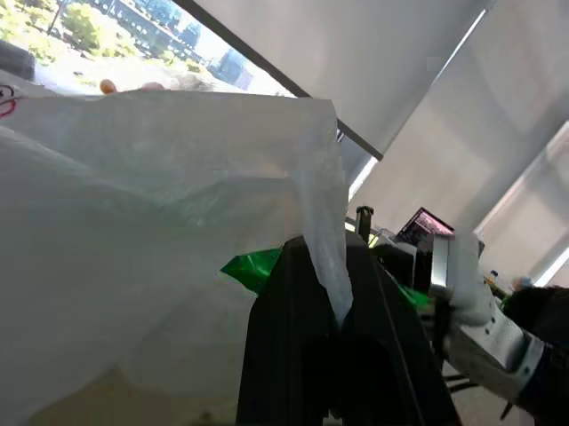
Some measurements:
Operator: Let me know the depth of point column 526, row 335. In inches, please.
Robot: 11.5in.
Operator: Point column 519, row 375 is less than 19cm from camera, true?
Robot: No.
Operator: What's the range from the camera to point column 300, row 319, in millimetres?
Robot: 61mm.
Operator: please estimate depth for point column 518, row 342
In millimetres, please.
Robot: 286mm.
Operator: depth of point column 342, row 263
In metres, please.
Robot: 0.070m.
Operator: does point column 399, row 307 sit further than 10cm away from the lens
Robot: No.
